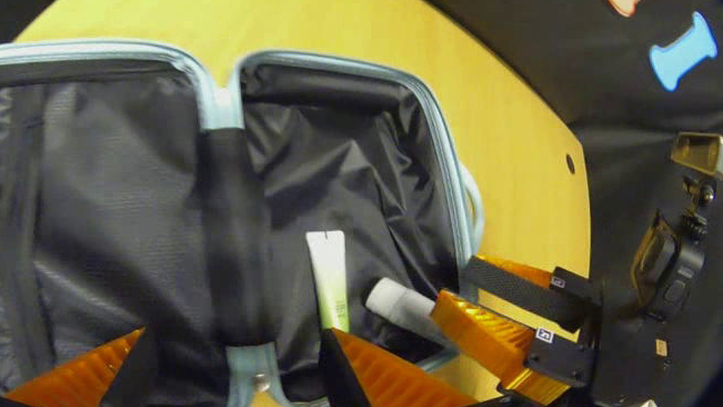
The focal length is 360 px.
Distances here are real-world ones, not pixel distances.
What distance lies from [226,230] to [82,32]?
26.6 centimetres

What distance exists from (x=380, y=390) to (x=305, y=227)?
0.710ft

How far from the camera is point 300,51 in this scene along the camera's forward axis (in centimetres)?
26.8

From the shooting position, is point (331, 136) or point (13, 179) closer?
point (13, 179)

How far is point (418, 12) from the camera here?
549mm

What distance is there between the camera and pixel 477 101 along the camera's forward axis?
575 millimetres

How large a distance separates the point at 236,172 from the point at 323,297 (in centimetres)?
14.7

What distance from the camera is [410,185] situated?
380mm

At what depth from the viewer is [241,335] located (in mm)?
193

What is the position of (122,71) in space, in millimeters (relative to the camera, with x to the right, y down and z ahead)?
(-161, -109, 193)

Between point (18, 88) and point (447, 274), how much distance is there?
41.9 cm

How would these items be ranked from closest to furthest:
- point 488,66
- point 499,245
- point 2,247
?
point 2,247 → point 499,245 → point 488,66

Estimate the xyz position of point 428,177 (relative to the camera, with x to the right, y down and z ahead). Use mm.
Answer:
(71, -30, 370)

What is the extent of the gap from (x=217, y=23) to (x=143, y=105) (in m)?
0.177

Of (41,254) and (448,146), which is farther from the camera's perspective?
(448,146)

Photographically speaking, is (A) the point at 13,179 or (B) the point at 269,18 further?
(B) the point at 269,18

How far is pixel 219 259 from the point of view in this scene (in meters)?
0.201

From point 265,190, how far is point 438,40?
0.464 meters

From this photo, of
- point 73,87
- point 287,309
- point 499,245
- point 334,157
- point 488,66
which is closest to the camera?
point 73,87

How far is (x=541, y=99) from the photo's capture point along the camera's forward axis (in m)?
0.789

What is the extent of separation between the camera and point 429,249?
0.362 metres

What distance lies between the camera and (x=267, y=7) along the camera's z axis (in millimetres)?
357

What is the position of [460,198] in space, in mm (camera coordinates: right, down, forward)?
(100, -5, 347)
